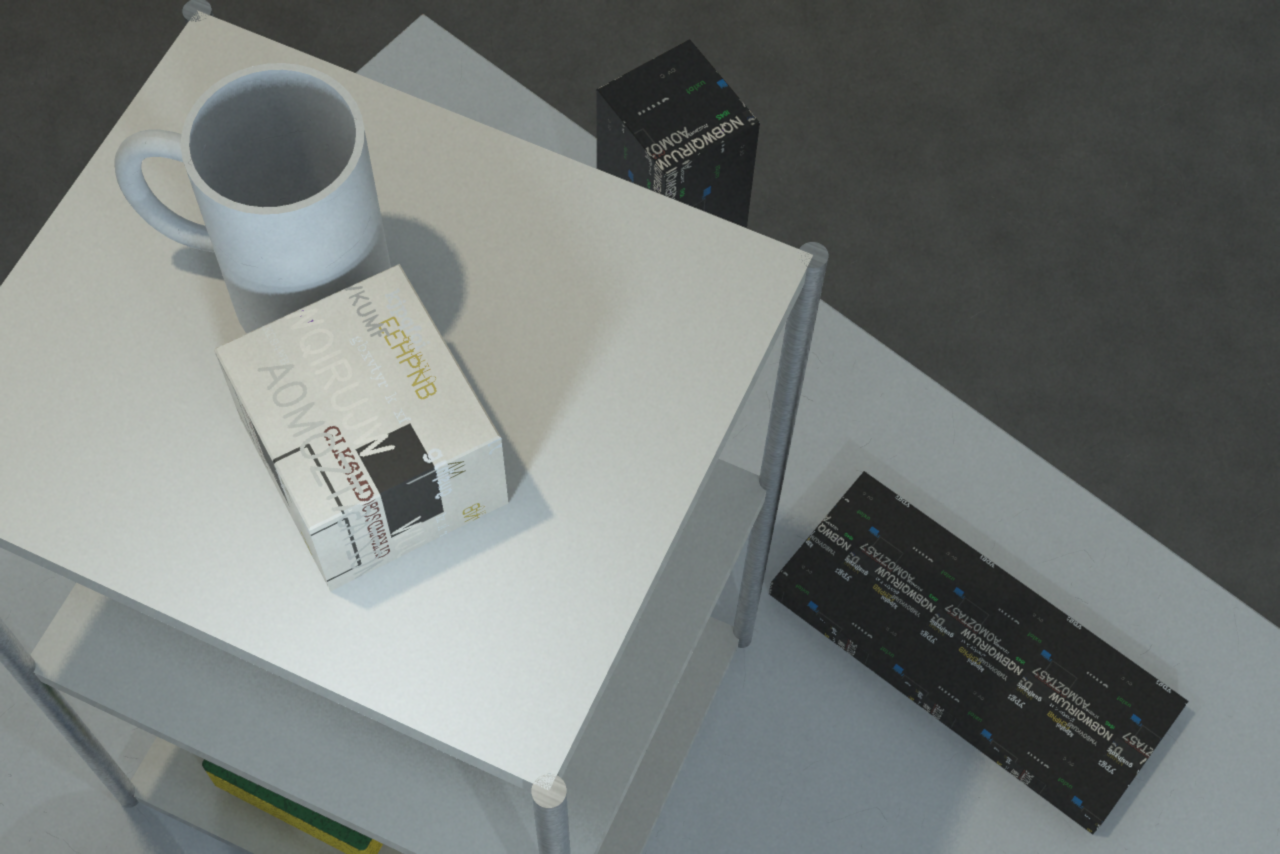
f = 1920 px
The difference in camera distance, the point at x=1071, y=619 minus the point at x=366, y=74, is -203 millimeters.
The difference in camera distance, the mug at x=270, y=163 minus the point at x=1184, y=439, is -1225 millimeters.
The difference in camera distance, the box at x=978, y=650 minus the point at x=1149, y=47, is -1014 millimeters.
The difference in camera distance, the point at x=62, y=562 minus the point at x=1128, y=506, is -1211 millimeters.
